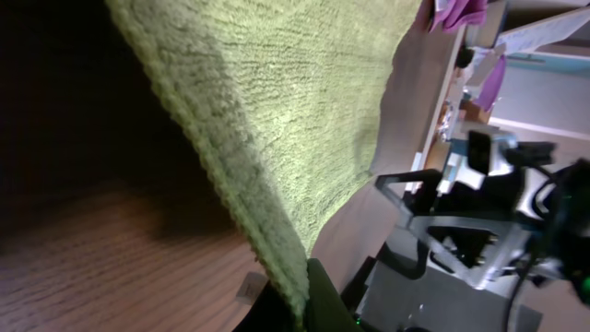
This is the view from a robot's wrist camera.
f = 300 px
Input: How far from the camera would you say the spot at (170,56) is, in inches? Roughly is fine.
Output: 3 in.
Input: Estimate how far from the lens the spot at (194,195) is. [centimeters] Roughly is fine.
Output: 12 cm.
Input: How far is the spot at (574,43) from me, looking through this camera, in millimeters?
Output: 1864 mm.
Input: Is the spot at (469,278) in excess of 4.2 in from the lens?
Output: Yep.
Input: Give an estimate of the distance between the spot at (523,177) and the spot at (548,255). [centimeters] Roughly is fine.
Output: 8 cm.
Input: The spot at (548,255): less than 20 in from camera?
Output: Yep.
